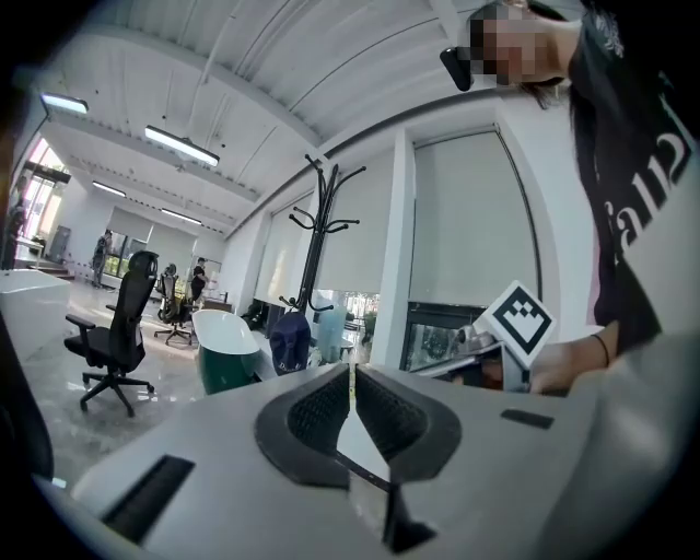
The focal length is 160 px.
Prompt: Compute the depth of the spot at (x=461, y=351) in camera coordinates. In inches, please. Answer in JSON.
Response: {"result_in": 7.0}

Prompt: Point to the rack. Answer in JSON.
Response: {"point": [318, 230]}

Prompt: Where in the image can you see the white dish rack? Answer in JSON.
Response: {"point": null}

